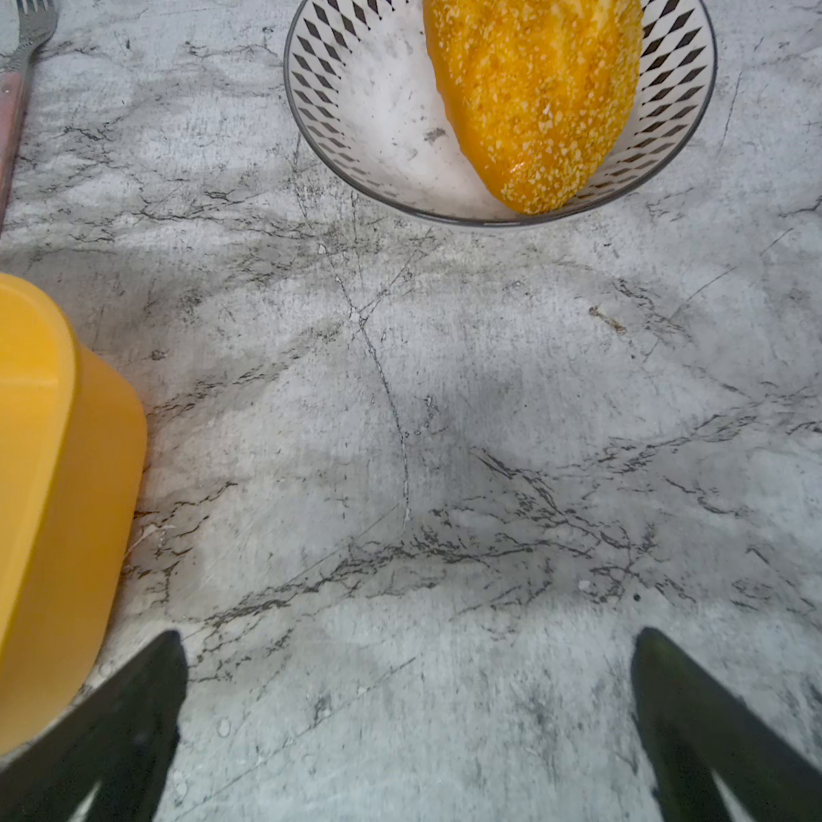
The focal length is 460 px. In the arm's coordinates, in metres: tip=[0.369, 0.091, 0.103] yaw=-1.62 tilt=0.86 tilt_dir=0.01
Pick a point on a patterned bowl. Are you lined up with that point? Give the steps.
Patterned bowl: at (360, 78)
Going straight down, the gripper lands at: (427, 637)
Gap right in the image: about -0.036 m
Gap up in the image: about 0.272 m
Image right, in the arm's axes = (cos(yaw), sin(yaw)) = (cos(-1.62), sin(-1.62)) = (-0.049, -0.999)
Image up, in the arm's axes = (-sin(yaw), cos(yaw)) = (0.999, -0.049)
Move = gap right * image right + gap up * image up = -0.036 * (-0.049, -0.999) + 0.272 * (0.999, -0.049) = (0.273, 0.023) m
Goal = tip + move = (0.369, 0.091) + (0.273, 0.023) = (0.642, 0.114) m
Distance to move = sqrt(0.273^2 + 0.023^2) = 0.274 m
Lined up (within 0.02 m)? 0.274 >= 0.02, so no
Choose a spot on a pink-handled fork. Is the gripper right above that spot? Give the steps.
Pink-handled fork: at (18, 87)
Going straight down, the gripper lands at: (427, 637)
Gap right in the image: about -0.259 m
Gap up in the image: about 0.292 m
Image right, in the arm's axes = (cos(yaw), sin(yaw)) = (cos(-1.62), sin(-1.62)) = (-0.049, -0.999)
Image up, in the arm's axes = (-sin(yaw), cos(yaw)) = (0.999, -0.049)
Move = gap right * image right + gap up * image up = -0.259 * (-0.049, -0.999) + 0.292 * (0.999, -0.049) = (0.304, 0.244) m
Goal = tip + move = (0.369, 0.091) + (0.304, 0.244) = (0.673, 0.335) m
Distance to move = sqrt(0.304^2 + 0.244^2) = 0.390 m
Lined up (within 0.02 m)? 0.390 >= 0.02, so no
